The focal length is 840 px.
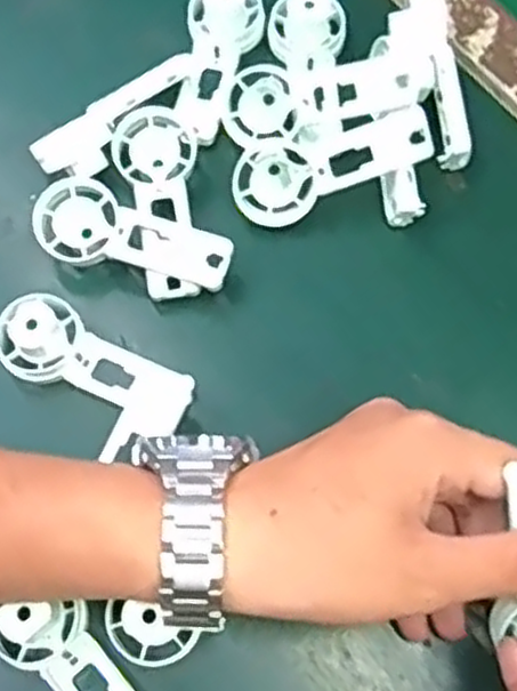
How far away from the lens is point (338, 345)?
0.406m

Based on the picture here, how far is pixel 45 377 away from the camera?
1.248 ft

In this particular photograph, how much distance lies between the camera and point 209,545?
28.1 cm

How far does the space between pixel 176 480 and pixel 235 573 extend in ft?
0.128

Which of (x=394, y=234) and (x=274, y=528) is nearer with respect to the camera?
(x=274, y=528)

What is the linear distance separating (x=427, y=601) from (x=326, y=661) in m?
0.084

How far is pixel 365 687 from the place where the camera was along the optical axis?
0.348 m

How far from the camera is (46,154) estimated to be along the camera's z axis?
406mm

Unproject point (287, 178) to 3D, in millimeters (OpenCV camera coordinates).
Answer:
(14, -82, 423)

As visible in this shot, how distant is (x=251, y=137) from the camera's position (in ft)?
1.402

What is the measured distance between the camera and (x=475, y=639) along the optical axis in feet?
1.172

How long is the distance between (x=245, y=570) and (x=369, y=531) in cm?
4.4

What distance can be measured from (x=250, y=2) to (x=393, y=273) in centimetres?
16.2

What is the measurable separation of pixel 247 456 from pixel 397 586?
0.073 meters

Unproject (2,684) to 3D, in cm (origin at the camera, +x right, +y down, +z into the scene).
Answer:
(-10.7, 14.2, 34.5)

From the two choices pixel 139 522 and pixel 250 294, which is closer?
pixel 139 522

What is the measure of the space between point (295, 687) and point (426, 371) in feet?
0.500

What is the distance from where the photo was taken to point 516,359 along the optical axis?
40.0 cm

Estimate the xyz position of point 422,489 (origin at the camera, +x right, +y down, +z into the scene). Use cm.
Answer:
(5.7, 5.0, 29.3)

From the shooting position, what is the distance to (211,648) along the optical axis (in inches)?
13.84

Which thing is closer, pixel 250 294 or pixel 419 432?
pixel 419 432
